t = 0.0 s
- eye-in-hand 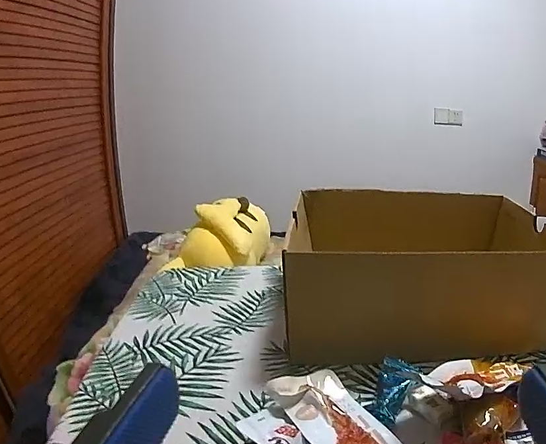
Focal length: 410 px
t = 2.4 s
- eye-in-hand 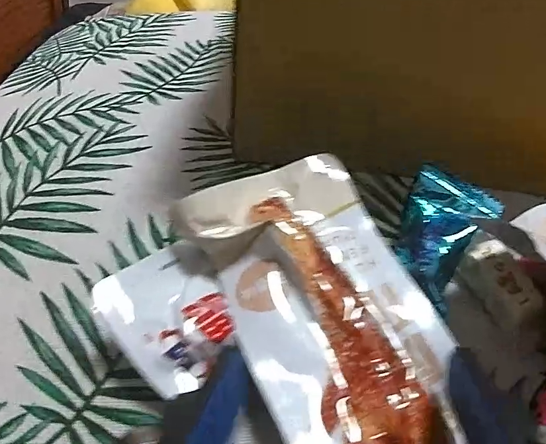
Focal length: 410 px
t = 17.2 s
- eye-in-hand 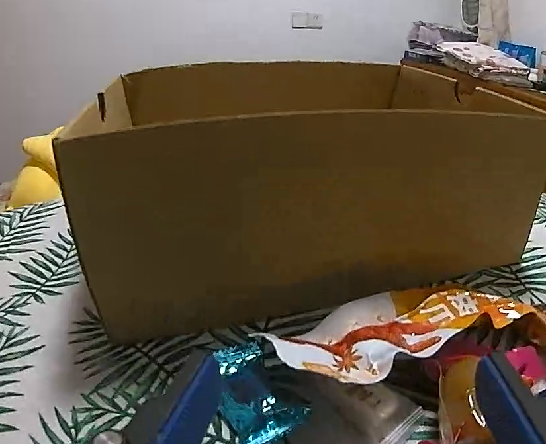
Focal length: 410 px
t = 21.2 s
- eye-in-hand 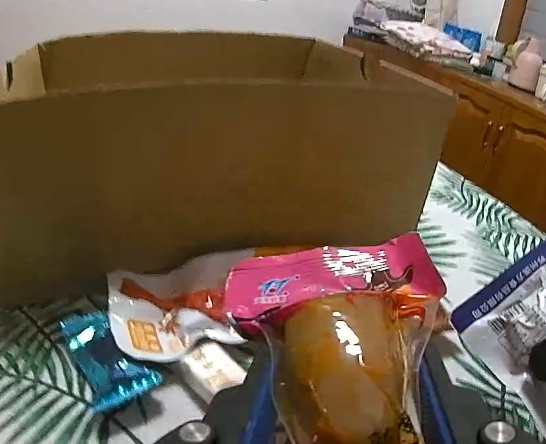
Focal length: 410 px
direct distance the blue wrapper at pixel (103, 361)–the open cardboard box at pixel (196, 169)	4.2 inches.
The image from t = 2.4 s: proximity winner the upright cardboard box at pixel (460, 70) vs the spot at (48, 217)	The upright cardboard box at pixel (460, 70).
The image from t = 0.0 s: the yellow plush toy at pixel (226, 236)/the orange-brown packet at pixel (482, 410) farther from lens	The yellow plush toy.
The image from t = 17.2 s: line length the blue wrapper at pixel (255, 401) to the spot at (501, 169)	7.9 inches.
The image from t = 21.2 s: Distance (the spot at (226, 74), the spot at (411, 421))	15.5 inches.
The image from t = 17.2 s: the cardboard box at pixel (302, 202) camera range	8.1 inches.
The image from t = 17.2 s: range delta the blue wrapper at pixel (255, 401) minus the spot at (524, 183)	-2.9 inches.
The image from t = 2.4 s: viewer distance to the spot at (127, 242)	6.8 inches.
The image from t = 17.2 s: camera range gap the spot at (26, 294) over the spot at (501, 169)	1.5 inches.
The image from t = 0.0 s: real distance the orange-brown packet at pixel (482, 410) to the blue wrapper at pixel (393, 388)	3.2 inches.
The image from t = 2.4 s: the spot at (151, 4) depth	29.7 inches.
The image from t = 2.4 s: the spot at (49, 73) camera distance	11.4 inches.
